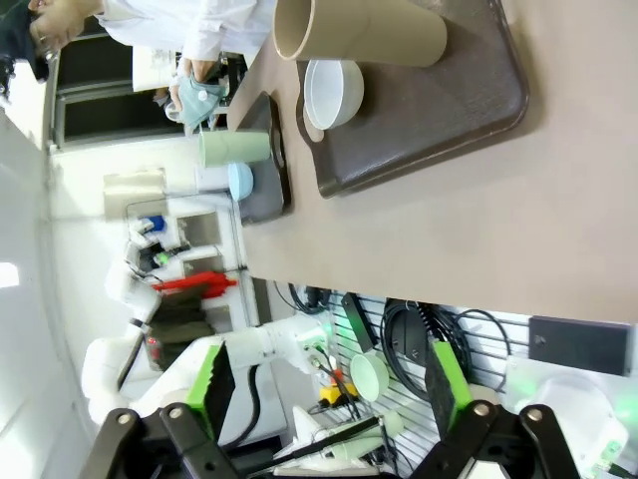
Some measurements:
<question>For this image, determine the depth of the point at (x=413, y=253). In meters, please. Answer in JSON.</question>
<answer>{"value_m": 0.438}</answer>
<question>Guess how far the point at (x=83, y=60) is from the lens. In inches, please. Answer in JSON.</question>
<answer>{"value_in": 136.0}</answer>
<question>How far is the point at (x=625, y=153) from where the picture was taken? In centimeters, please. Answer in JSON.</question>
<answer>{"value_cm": 19.1}</answer>
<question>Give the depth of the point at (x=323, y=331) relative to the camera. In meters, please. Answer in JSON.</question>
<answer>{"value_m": 1.022}</answer>
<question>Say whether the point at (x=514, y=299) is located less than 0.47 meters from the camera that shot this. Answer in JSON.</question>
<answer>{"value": true}</answer>
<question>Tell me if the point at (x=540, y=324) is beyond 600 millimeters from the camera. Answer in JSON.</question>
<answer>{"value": false}</answer>
